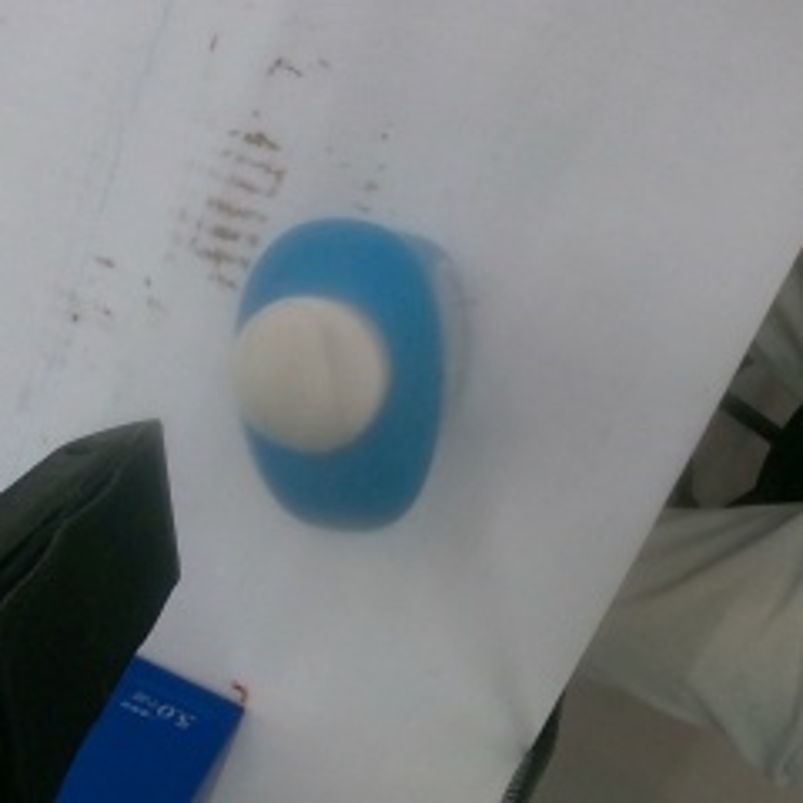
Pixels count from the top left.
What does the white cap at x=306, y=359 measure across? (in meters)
I'd estimate 0.032 meters.
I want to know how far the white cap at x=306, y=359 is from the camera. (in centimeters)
Roughly 14.3 centimeters from the viewpoint.
